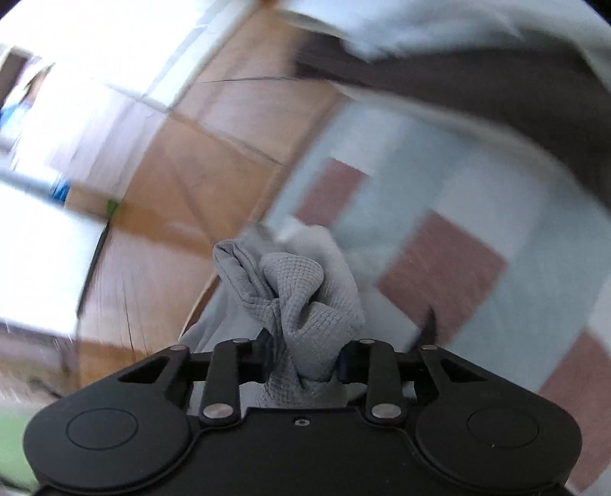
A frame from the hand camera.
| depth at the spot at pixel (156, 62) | 85.9 centimeters |
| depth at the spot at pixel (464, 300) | 13.1 centimeters |
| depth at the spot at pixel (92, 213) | 110.9 centimeters |
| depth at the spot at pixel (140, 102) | 92.8 centimeters |
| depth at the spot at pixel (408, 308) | 15.2 centimeters |
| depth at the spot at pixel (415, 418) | 5.4 centimeters |
